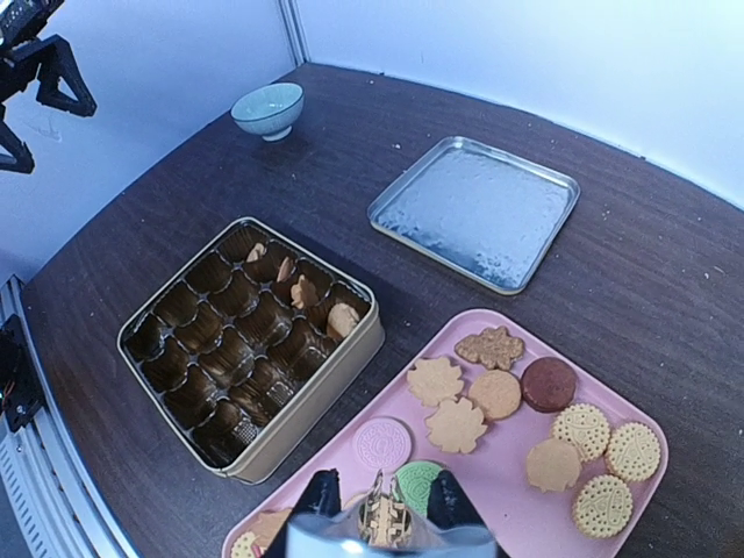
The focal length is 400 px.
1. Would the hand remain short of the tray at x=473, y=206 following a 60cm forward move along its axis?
no
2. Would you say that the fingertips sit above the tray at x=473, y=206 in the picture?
No.
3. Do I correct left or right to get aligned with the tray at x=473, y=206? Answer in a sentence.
The lateral correction needed for the tray at x=473, y=206 is to the right.
